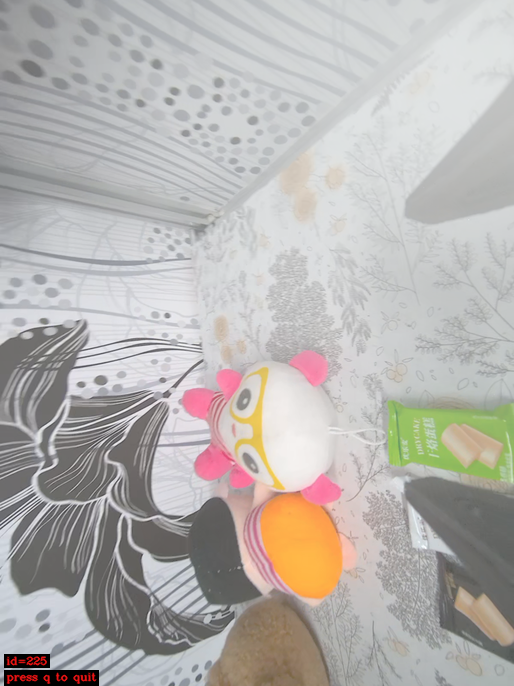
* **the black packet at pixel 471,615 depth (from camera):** 19 centimeters
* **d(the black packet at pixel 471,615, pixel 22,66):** 54 centimeters
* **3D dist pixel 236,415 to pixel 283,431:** 5 centimeters
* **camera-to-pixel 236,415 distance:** 27 centimeters
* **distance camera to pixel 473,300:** 20 centimeters
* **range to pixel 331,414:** 25 centimeters
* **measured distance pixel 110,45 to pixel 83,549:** 54 centimeters
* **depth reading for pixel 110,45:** 25 centimeters
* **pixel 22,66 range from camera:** 26 centimeters
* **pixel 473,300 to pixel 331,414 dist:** 13 centimeters
